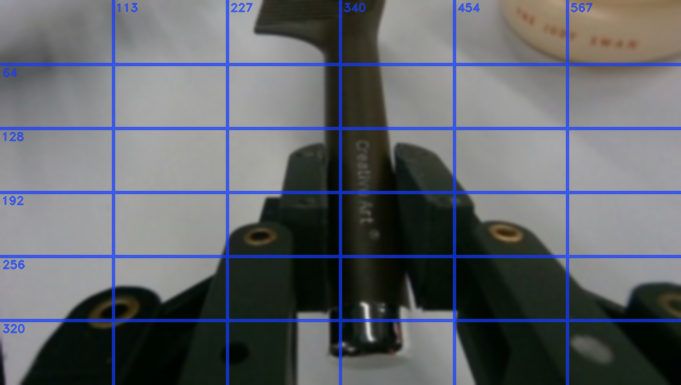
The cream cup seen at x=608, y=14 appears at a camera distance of 0.159 meters.
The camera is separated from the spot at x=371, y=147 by 0.098 meters.
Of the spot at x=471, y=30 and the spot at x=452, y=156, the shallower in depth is the spot at x=452, y=156.
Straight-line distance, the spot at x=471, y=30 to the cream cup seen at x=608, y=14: 0.069 meters.
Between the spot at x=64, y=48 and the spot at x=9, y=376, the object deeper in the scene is the spot at x=64, y=48.
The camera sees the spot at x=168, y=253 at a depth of 0.186 meters.
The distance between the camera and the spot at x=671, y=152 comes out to 0.156 meters.
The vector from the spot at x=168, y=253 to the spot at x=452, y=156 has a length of 0.144 meters.
